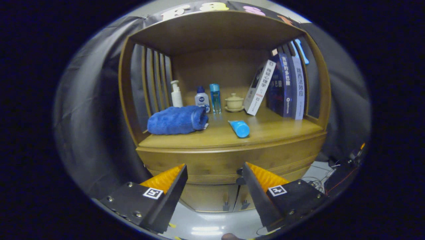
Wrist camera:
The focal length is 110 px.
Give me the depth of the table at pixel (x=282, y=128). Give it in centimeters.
26 centimeters.
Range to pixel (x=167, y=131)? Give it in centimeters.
27 centimeters.
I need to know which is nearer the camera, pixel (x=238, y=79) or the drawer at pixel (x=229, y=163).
The drawer at pixel (x=229, y=163).
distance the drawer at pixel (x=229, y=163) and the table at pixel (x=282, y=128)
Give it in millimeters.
181 millimeters.
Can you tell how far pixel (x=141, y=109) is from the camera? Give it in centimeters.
56 centimeters.
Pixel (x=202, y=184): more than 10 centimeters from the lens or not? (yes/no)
Yes.
